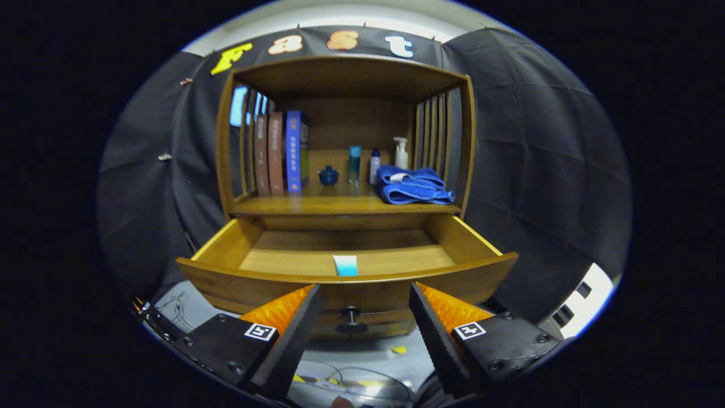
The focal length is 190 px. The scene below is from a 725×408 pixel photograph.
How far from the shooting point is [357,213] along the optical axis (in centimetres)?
36.4

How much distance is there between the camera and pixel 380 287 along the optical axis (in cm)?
18.2

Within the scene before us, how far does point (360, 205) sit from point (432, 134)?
0.340m

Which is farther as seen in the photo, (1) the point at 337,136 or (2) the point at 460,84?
(1) the point at 337,136

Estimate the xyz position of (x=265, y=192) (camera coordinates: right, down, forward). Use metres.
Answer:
(-0.282, -0.059, 0.463)

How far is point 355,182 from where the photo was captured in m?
0.593

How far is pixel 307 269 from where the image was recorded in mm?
339

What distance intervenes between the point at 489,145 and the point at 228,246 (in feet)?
3.559

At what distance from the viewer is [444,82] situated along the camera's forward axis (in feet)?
1.050

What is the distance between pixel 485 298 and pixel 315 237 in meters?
0.415

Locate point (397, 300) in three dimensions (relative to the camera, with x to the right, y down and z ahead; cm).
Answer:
(3.6, 12.2, 19.6)

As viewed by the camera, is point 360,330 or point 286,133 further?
point 286,133

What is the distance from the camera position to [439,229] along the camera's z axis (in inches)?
17.58

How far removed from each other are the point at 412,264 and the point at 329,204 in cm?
23.4

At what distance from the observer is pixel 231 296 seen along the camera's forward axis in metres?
0.173

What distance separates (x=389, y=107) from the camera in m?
0.576

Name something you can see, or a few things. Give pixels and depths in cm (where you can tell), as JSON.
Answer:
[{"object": "folded blue towel", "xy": [416, 187], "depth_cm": 40.5}, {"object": "cabinet", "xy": [345, 141], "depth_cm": 60.7}, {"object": "small dark lidded pot", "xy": [328, 175], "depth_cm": 54.6}, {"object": "drawer", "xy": [345, 292], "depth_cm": 17.9}, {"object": "dark round knob", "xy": [350, 313], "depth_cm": 18.7}, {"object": "small white bottle", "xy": [374, 166]}]

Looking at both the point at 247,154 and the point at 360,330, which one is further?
the point at 247,154
